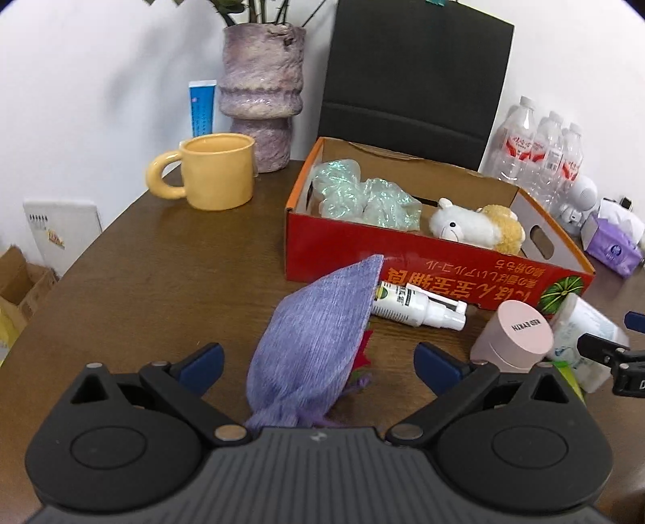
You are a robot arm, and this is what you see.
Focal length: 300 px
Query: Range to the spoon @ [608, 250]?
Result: Not in frame
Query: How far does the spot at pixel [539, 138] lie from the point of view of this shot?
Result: 43.4 centimeters
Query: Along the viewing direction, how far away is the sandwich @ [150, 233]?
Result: No sandwich visible
